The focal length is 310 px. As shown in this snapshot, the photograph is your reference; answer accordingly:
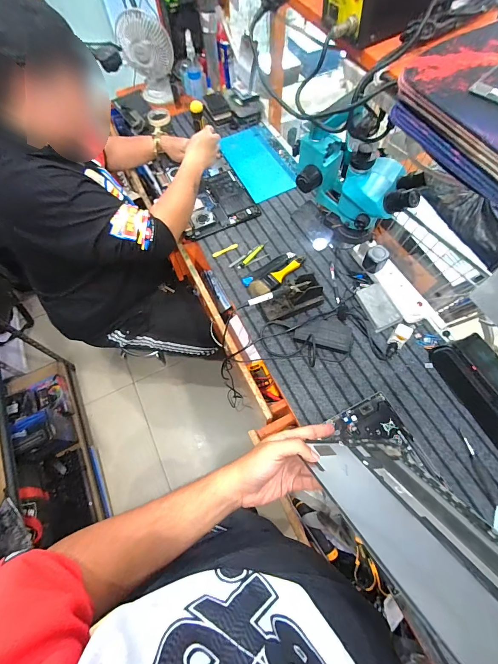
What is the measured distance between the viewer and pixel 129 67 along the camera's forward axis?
128.4 centimetres

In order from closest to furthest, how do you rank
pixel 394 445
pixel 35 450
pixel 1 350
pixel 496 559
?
1. pixel 496 559
2. pixel 394 445
3. pixel 35 450
4. pixel 1 350

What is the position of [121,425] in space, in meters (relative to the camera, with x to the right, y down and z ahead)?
(-0.627, 0.458, 1.536)

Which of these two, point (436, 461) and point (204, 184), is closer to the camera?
point (436, 461)

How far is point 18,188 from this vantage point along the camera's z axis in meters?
0.693

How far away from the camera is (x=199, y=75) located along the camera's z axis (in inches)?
46.88

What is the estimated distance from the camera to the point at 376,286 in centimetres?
83.8

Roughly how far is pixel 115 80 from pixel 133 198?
565mm

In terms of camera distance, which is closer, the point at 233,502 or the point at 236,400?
the point at 233,502

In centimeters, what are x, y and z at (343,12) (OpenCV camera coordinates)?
(13.1, -44.2, 43.4)

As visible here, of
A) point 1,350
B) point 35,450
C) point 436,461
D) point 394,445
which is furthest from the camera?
point 1,350

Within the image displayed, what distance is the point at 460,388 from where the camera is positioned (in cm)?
73.0

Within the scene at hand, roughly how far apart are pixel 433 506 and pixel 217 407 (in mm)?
1241

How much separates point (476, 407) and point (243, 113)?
4.046ft

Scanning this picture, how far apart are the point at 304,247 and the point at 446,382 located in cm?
52.5

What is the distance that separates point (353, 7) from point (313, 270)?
564mm

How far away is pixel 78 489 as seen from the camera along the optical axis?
1322mm

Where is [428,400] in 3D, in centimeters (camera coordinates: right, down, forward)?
(42.3, 16.2, 73.7)

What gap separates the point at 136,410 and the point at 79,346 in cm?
47.1

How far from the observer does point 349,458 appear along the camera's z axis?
42.1 cm

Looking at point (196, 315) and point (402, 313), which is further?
point (196, 315)

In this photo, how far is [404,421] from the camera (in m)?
0.717

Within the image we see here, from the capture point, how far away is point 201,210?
3.338 ft
